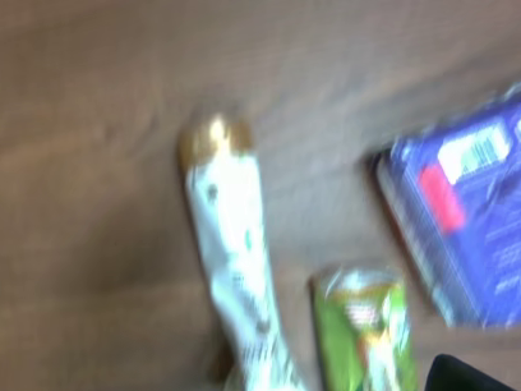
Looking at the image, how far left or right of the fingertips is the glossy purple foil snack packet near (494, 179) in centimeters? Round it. right: 16
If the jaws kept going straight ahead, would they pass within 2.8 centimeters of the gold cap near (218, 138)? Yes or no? Yes.
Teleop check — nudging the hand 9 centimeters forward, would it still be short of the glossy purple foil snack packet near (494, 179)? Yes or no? Yes.
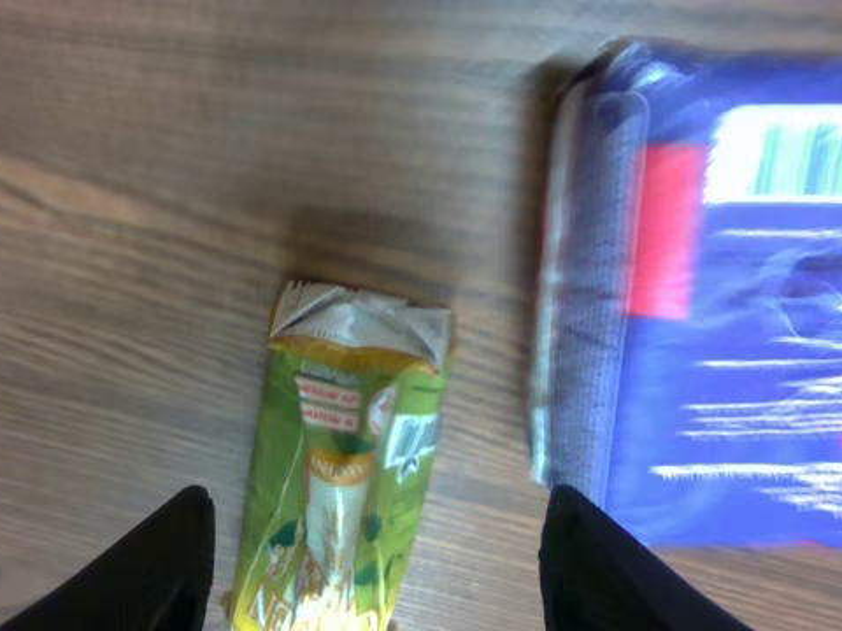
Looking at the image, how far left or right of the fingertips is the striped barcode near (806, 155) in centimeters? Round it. right: 9
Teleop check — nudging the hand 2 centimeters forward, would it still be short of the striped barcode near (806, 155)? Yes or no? Yes.
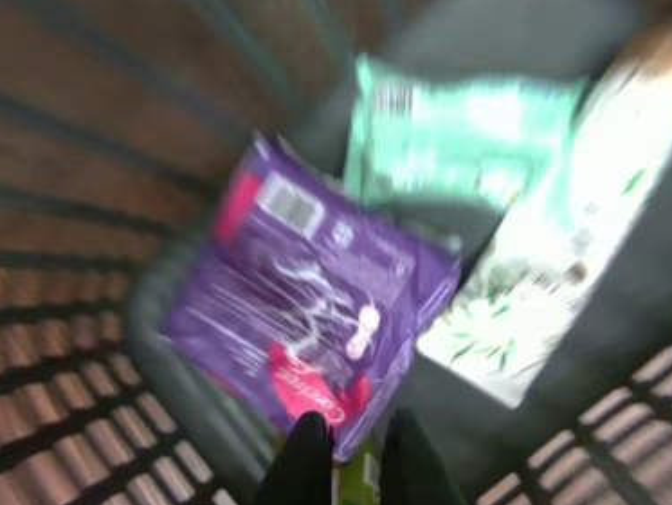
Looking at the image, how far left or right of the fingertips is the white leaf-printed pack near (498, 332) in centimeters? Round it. right: 8
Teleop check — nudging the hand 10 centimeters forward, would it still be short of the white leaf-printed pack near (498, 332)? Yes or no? Yes.
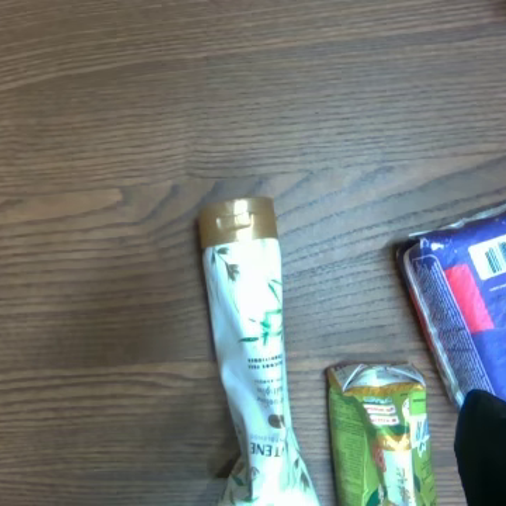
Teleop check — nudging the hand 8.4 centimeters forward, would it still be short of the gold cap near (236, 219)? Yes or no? Yes.
